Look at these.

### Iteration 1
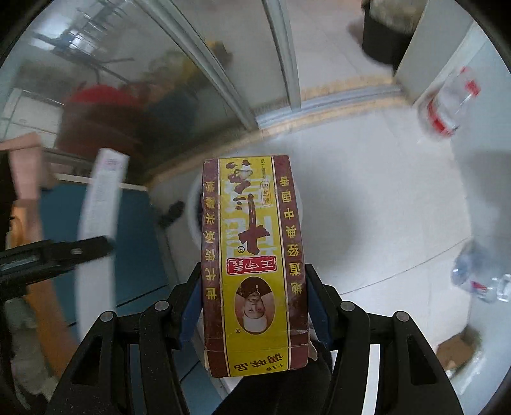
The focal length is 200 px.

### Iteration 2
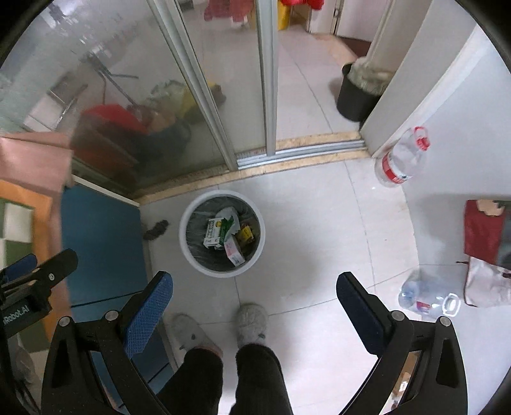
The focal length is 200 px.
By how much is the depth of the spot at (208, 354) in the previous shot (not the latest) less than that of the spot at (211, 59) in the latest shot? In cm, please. 23.9 cm
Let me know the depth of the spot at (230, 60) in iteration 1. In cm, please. 34.0 cm
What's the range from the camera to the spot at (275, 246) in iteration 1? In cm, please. 11.0 cm
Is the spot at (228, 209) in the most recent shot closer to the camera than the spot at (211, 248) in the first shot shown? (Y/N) N
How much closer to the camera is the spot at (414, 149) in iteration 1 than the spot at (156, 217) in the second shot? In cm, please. 33.8 cm
